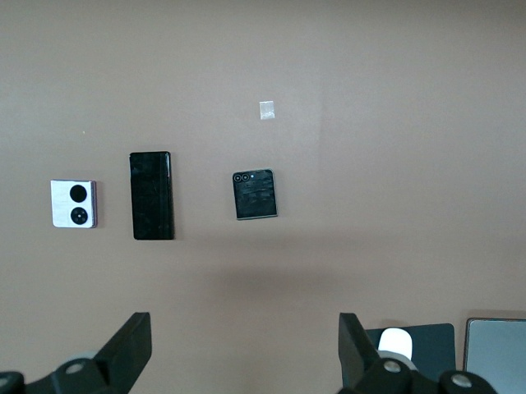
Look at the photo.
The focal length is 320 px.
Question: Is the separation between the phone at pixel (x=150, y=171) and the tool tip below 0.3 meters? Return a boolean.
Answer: False

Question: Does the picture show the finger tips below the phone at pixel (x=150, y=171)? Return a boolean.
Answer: True

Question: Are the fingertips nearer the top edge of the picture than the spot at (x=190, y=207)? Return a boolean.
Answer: False

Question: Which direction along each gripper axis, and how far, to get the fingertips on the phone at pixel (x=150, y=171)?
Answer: 0.191 meters to the left, then 0.078 meters up, then 0.399 meters forward

